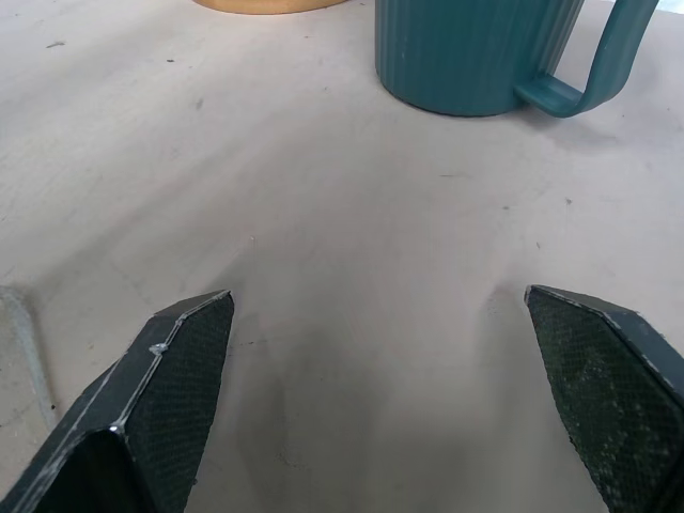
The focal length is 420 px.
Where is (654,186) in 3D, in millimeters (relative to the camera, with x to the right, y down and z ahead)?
(104, -23, 137)

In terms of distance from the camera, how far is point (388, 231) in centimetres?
12.7

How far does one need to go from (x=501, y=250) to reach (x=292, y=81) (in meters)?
0.115

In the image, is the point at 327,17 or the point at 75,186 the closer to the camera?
the point at 75,186

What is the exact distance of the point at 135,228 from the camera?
0.429 feet

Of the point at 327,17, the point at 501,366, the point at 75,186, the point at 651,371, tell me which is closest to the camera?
the point at 651,371

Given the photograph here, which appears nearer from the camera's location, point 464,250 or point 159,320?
point 159,320

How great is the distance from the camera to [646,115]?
158 millimetres

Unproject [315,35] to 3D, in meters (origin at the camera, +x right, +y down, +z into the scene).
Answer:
(-0.010, -0.107, 0.203)

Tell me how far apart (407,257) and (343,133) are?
2.43 inches

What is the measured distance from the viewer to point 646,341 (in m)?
0.066

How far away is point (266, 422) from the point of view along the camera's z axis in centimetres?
9.5

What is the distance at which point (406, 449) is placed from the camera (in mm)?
90

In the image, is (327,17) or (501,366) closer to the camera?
(501,366)

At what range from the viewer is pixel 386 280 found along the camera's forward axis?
0.382ft

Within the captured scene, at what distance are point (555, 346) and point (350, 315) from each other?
4.8 centimetres

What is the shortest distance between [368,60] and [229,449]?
0.166m

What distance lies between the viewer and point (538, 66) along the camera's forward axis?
0.144 m

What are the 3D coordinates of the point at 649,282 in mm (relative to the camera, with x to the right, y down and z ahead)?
(86, 7, 115)

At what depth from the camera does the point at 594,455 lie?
0.074 meters

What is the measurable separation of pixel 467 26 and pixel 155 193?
0.114 meters

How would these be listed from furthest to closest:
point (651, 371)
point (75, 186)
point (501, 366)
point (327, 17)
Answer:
point (327, 17), point (75, 186), point (501, 366), point (651, 371)

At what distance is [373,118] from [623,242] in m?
0.095
